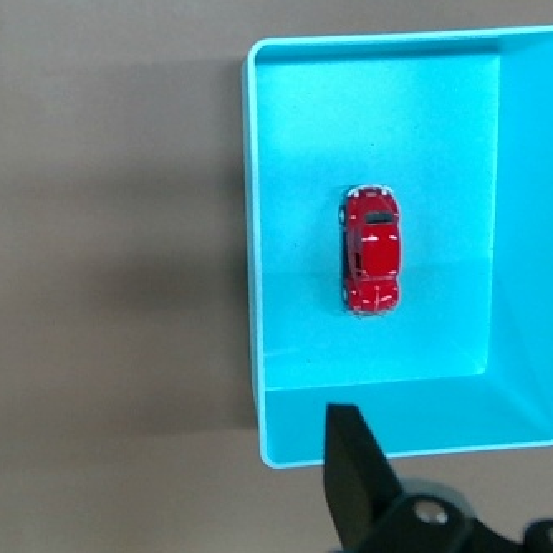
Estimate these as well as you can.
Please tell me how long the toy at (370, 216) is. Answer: 0.107 meters.
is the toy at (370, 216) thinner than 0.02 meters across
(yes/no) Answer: No.
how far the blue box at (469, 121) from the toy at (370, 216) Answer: 0.125 meters.
